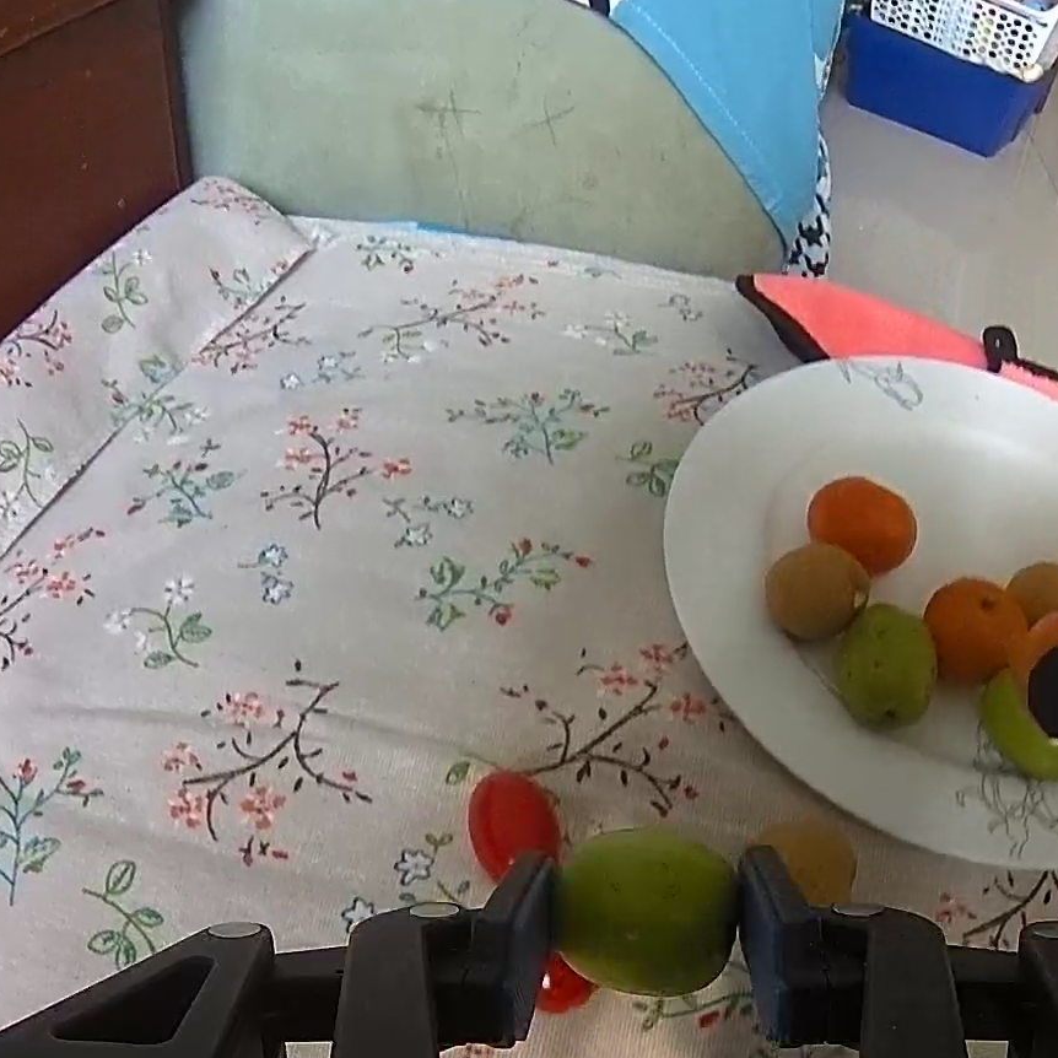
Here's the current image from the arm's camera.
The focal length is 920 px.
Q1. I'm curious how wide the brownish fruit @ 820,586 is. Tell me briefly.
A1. The estimated width of the brownish fruit @ 820,586 is 0.026 metres.

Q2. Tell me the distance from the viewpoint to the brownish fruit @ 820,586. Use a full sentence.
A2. In this image, the depth of the brownish fruit @ 820,586 is roughly 0.248 metres.

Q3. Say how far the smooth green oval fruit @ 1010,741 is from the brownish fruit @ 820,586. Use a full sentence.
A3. The straight-line distance between the smooth green oval fruit @ 1010,741 and the brownish fruit @ 820,586 is 0.067 metres.

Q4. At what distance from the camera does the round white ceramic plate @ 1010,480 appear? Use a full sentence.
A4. The depth of the round white ceramic plate @ 1010,480 is 0.313 metres.

